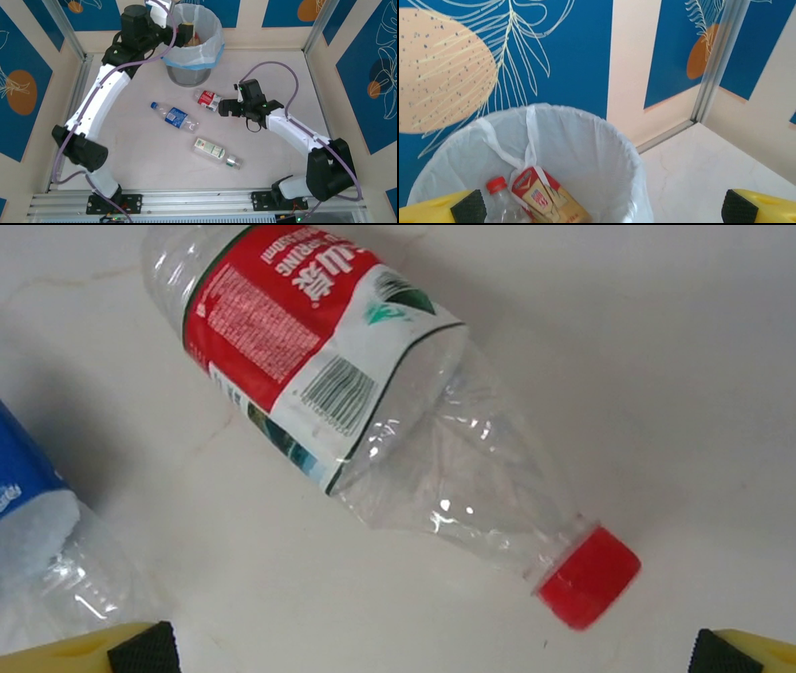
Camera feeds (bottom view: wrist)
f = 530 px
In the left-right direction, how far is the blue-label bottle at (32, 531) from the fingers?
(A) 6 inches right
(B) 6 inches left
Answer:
(B) 6 inches left
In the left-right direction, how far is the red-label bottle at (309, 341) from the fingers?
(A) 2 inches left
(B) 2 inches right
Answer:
(A) 2 inches left
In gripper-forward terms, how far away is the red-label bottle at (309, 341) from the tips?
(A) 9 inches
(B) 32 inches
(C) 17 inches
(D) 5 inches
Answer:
(D) 5 inches
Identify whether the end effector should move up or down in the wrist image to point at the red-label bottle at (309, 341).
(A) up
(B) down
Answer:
(A) up
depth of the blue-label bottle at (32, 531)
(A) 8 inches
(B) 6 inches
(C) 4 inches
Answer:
(A) 8 inches
